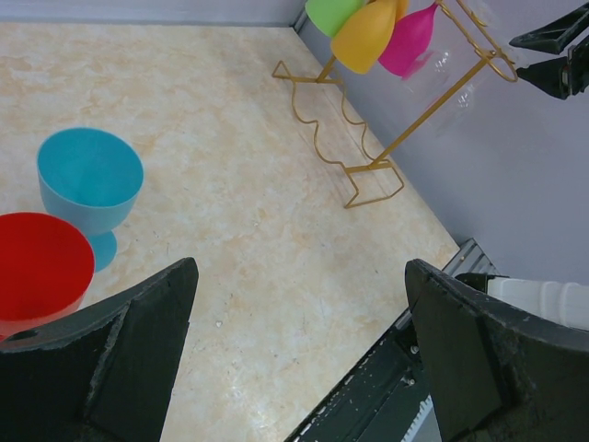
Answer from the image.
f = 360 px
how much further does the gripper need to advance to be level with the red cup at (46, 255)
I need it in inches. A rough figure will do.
Around 3 in
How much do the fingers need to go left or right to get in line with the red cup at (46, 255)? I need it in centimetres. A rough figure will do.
Left by 21 cm
